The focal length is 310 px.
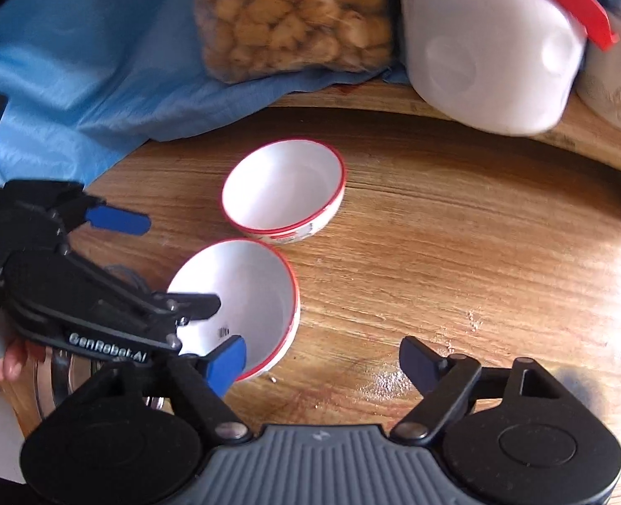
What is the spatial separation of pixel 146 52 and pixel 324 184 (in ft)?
0.962

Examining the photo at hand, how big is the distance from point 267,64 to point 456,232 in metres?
0.187

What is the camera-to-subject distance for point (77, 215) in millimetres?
159

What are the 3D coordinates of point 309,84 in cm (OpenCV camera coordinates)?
(-0.2, -12.5, 20.6)

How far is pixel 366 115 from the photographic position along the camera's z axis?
283 mm

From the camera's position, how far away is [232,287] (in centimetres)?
18.7

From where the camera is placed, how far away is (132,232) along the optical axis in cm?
22.0

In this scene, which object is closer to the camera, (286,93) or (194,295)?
(194,295)

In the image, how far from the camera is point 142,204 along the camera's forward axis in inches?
11.38

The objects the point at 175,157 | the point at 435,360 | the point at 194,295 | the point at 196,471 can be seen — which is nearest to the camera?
the point at 196,471

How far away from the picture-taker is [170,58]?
27.5cm

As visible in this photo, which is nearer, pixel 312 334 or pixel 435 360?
pixel 435 360

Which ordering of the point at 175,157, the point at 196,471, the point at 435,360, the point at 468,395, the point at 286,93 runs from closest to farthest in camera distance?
the point at 196,471
the point at 468,395
the point at 435,360
the point at 286,93
the point at 175,157

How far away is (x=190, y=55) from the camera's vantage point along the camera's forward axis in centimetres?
26.8

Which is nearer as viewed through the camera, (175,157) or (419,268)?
(419,268)

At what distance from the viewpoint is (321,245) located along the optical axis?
0.704ft

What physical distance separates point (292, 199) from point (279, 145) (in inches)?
1.91

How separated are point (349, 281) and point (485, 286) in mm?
89

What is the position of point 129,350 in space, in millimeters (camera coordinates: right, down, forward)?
(-75, 39, 106)

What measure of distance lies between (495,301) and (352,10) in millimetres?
210

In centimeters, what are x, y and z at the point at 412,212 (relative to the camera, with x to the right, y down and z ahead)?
(7.4, -2.9, 21.3)

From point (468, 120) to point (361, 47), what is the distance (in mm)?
89

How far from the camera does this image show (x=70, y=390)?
0.181m
